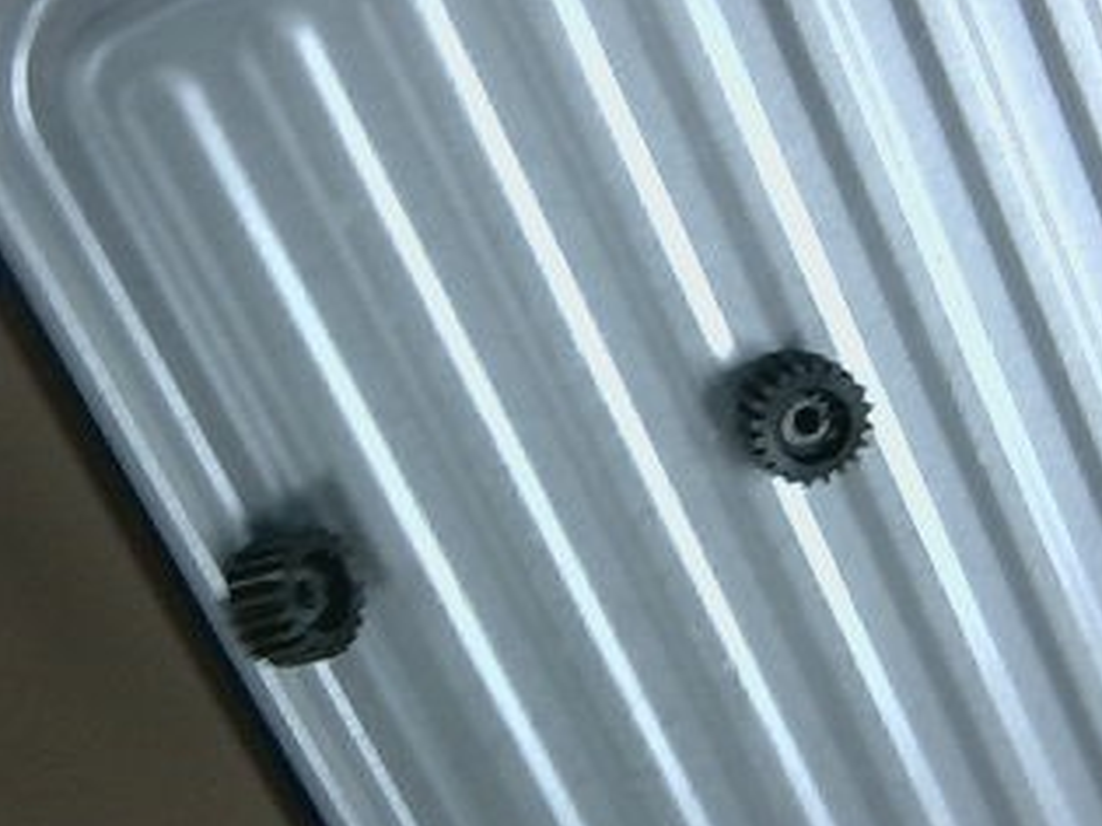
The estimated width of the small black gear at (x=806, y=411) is 2.2 cm.
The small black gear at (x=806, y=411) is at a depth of 27.7 cm.
